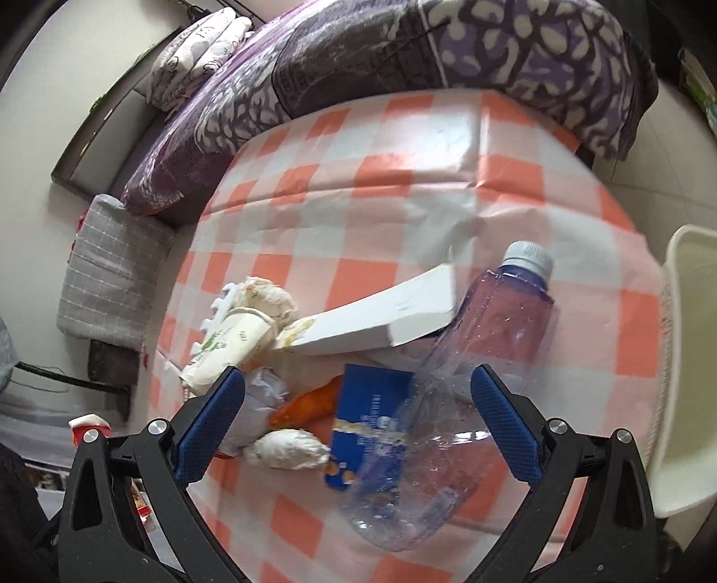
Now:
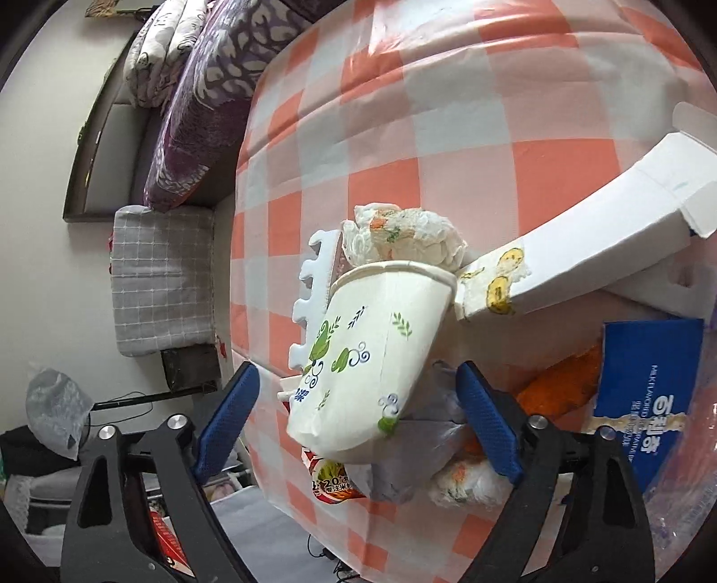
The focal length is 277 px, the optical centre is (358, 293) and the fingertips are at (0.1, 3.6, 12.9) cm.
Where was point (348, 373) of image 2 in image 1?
[214, 351]
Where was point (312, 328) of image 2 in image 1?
[208, 334]
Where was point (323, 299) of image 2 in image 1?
[219, 322]
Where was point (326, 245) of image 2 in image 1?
[231, 292]
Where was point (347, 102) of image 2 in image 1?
[272, 205]
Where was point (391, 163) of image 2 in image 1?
[279, 255]
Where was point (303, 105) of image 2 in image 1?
[251, 193]
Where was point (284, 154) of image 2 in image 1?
[230, 223]
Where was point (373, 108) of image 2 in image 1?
[283, 216]
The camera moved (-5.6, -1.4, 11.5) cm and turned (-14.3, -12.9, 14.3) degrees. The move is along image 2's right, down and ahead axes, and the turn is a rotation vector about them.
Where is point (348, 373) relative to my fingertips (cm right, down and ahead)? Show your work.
Match in image 1: (214, 351)
Lens distortion: too large to triangulate
Estimated depth ≈ 9.6 cm
Right of the camera = (x - centre x) * depth / focal length = (348 - 358) * 9.6 / 277 = -0.3 cm
Down from the camera = (y - centre y) * depth / focal length = (373 - 293) * 9.6 / 277 = 2.8 cm
From the fingertips = (right, down, depth) - fingertips = (-0.3, 2.8, 9.6) - (0.1, 3.6, 12.9) = (-0.4, -0.8, -3.3) cm
If I closed now, would that point be between the fingertips? maybe
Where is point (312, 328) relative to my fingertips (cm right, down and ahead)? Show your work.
Match in image 1: (208, 334)
Lens distortion: too large to triangulate
Estimated depth ≈ 15.6 cm
Right of the camera = (x - centre x) * depth / focal length = (312 - 358) * 15.6 / 277 = -2.6 cm
Down from the camera = (y - centre y) * depth / focal length = (328 - 293) * 15.6 / 277 = 2.0 cm
From the fingertips = (right, down, depth) - fingertips = (-2.6, 2.0, 15.6) - (0.1, 3.6, 12.9) = (-2.7, -1.6, 2.7) cm
If I closed now, would that point be between the fingertips? no
